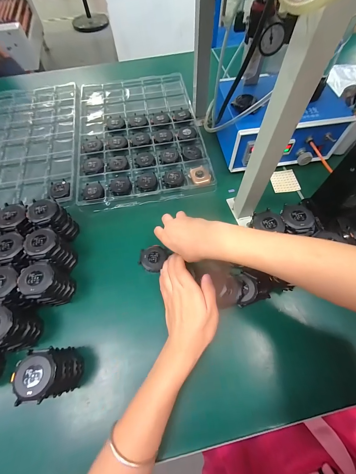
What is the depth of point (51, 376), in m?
0.26
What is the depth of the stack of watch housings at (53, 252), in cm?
36.5
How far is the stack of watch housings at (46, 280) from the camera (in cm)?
33.7
